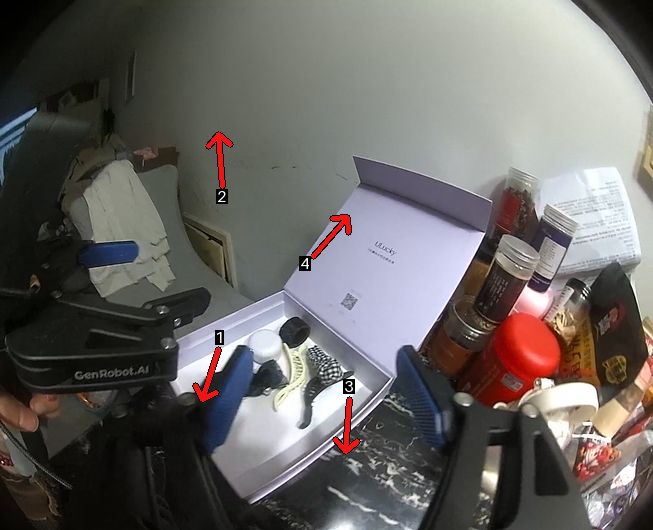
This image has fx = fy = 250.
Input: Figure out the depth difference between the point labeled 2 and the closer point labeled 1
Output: 63.4 cm
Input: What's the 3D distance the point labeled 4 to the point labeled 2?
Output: 62.1 cm
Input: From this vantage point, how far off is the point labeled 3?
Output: 24.3 cm
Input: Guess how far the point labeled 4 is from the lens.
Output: 40.0 cm
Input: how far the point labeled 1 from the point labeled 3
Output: 25.6 cm
